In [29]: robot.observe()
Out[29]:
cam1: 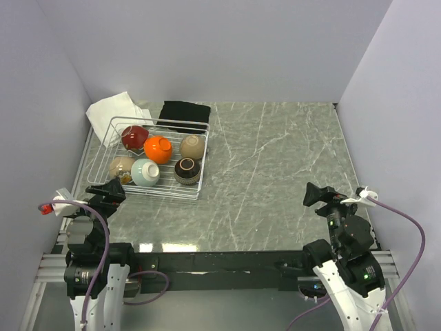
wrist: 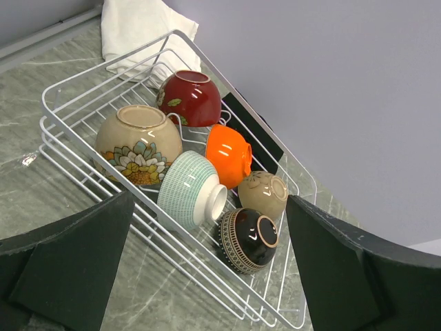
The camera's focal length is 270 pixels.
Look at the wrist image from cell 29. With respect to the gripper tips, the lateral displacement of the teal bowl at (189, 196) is 3.1 cm left.
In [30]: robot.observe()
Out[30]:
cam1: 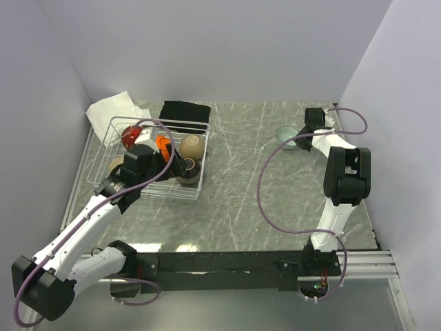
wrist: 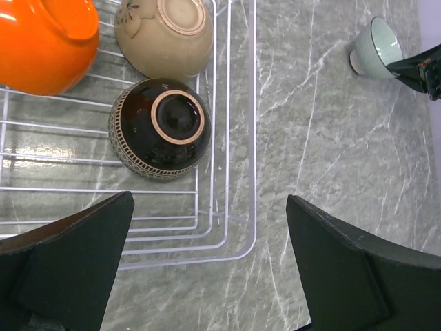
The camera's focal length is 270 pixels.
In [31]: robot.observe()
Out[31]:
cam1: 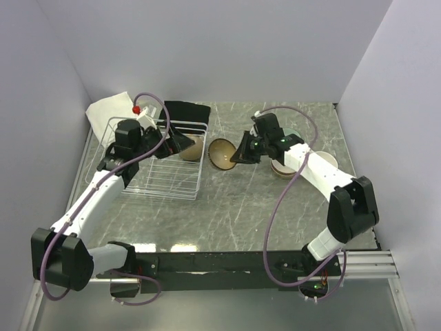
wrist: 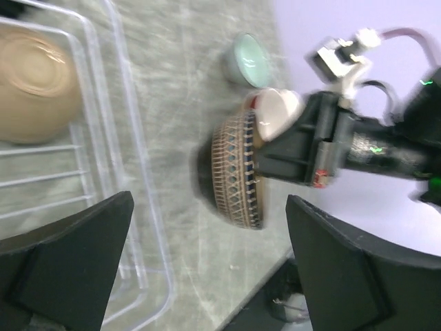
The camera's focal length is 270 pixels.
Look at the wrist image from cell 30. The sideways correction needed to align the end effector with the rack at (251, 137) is 3.5 cm right.
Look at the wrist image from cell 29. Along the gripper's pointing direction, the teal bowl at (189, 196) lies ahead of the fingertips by 9.6 cm.
